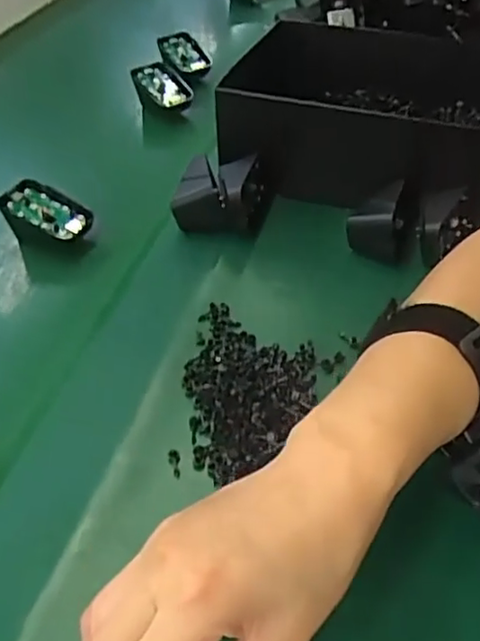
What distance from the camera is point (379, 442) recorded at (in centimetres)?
23.9

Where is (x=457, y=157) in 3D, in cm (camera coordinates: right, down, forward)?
(17.2, -12.7, 48.7)

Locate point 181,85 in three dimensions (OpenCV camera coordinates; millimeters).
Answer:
(-61, -247, 675)

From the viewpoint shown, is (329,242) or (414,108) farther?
(414,108)

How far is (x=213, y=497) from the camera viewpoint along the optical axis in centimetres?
24.9

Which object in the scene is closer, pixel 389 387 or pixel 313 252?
pixel 389 387

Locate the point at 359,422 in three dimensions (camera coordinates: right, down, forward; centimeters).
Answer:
(4.9, 4.2, 25.0)

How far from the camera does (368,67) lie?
23.96 inches

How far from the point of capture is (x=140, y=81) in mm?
674

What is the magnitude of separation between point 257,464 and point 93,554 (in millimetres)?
96

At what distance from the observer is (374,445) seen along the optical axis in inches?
9.40

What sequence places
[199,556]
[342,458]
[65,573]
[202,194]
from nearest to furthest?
[199,556], [342,458], [65,573], [202,194]

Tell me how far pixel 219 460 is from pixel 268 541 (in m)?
0.138

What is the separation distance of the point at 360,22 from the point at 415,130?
246mm

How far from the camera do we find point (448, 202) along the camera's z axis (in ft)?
1.535

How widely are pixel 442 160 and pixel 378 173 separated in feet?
0.169

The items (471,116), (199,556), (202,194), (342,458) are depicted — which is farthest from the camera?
(471,116)

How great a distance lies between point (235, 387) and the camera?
1.255 ft

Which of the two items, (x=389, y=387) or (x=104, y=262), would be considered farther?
(x=104, y=262)

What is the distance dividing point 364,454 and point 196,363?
0.187m

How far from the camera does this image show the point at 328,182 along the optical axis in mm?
536

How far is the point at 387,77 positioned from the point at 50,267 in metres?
0.368

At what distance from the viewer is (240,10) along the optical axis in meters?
0.933
